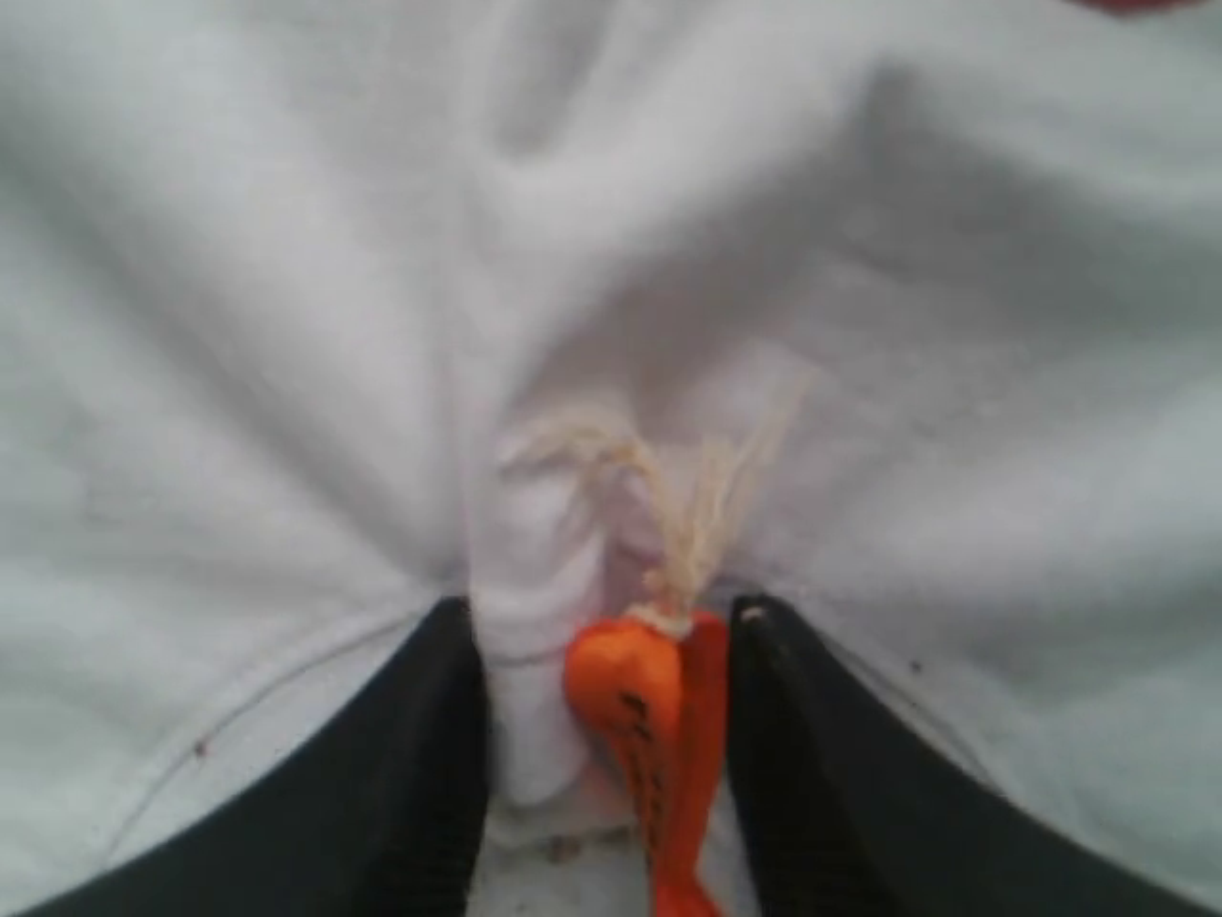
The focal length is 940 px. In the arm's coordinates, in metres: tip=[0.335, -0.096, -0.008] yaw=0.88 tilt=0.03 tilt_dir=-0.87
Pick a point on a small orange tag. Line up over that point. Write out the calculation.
Small orange tag: at (642, 688)
Going straight down, the gripper lands at: (620, 667)
Offset right in the image ≈ 0.002 m
Offset up in the image ≈ 0.007 m (measured parallel to the ground, though from here the point appears below the landing spot)
Image right, in the arm's axes = (cos(yaw), sin(yaw)) = (cos(0.88), sin(0.88)) = (0.637, 0.771)
Image up, in the arm's axes = (-sin(yaw), cos(yaw)) = (-0.771, 0.637)
Move = offset right × image right + offset up × image up = 0.002 × (0.637, 0.771) + 0.007 × (-0.771, 0.637) = (-0.004, 0.006) m
Goal = tip + move = (0.335, -0.096) + (-0.004, 0.006) = (0.331, -0.090) m
Length of the move = √((-0.004)² + 0.006²) = 0.007 m
Lined up before the move (within 0.02 m)? 0.007 < 0.02, so yes
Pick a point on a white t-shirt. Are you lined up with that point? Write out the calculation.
White t-shirt: at (319, 243)
Going straight down, the gripper lands at: (620, 667)
Offset right in the image ≈ -0.035 m
Offset up in the image ≈ 0.053 m
Image right, in the arm's axes = (cos(yaw), sin(yaw)) = (cos(0.88), sin(0.88)) = (0.637, 0.771)
Image up, in the arm's axes = (-sin(yaw), cos(yaw)) = (-0.771, 0.637)
Move = offset right × image right + offset up × image up = -0.035 × (0.637, 0.771) + 0.053 × (-0.771, 0.637) = (-0.063, 0.007) m
Goal = tip + move = (0.335, -0.096) + (-0.063, 0.007) = (0.272, -0.089) m
Length of the move = √((-0.063)² + 0.007²) = 0.063 m
Lined up (within 0.02 m)? 0.063 ≥ 0.02, so no
